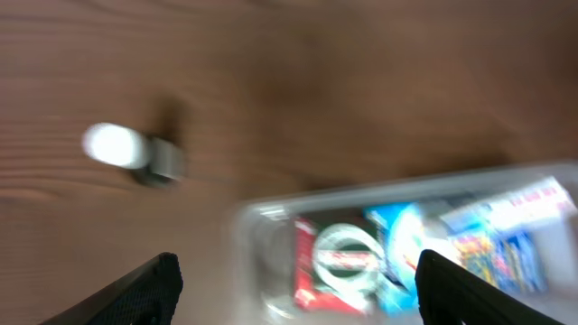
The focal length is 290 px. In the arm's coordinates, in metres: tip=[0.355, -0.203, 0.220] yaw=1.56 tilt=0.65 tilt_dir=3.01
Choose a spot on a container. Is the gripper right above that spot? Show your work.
Container: at (264, 229)
Spot straight below the gripper: (270, 233)
Offset right in the image ≈ -0.007 m
Offset up in the image ≈ 0.003 m
Image right, in the arm's axes = (cos(yaw), sin(yaw)) = (cos(1.56), sin(1.56)) = (0.011, 1.000)
Image up, in the arm's axes = (-sin(yaw), cos(yaw)) = (-1.000, 0.011)
Move = offset right × image right + offset up × image up = -0.007 × (0.011, 1.000) + 0.003 × (-1.000, 0.011) = (-0.003, -0.007) m
Target = tip + move = (0.355, -0.203) + (-0.003, -0.007) = (0.352, -0.210) m
Length of the move = √((-0.003)² + (-0.007)²) = 0.008 m
Lined up (within 0.02 m)? 0.008 < 0.02, so yes
